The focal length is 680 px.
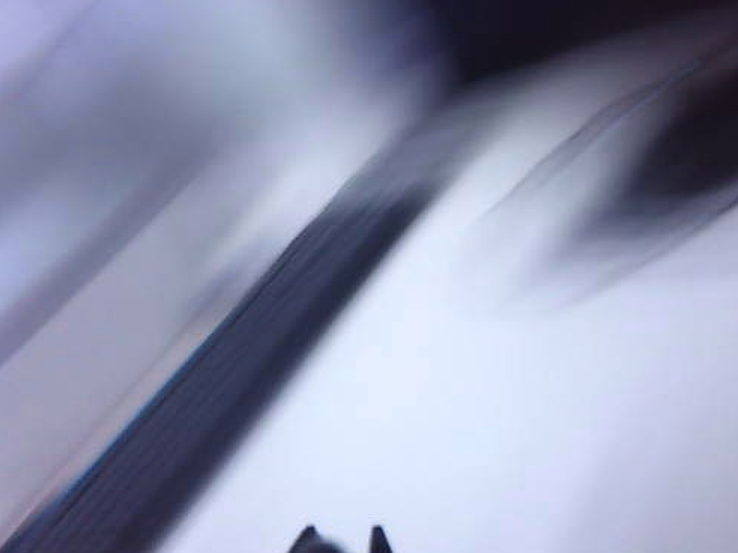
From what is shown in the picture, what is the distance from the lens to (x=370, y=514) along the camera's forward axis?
14.83 inches

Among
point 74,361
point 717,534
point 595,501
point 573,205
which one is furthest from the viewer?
point 74,361

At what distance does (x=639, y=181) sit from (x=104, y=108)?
0.649m

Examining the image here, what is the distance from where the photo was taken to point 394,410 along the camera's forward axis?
43.3cm

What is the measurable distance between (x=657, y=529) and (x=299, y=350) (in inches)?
13.45

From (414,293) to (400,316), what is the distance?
24 millimetres

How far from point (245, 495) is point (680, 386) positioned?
28.4 centimetres

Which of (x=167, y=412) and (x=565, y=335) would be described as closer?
(x=565, y=335)

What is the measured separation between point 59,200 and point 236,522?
535 mm

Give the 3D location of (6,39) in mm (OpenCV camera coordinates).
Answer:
(-392, -257, 770)

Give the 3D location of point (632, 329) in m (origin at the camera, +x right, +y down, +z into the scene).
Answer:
(0.142, 0.029, 0.362)

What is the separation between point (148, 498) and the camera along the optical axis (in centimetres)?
49.6

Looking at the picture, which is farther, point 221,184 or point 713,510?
point 221,184

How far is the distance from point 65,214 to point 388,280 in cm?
46.0

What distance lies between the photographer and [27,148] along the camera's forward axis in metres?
0.807

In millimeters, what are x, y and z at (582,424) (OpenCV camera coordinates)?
(106, 74, 335)

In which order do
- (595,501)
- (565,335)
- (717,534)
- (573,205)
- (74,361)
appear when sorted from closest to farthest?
(717,534), (595,501), (565,335), (573,205), (74,361)

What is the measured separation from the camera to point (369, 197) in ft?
2.221

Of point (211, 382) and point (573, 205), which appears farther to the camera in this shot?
point (211, 382)

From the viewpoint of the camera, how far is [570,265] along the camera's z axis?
0.435 meters

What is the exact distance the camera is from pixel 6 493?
0.780 m

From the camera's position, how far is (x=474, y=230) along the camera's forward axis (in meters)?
0.549

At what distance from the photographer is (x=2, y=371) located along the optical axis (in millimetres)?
781
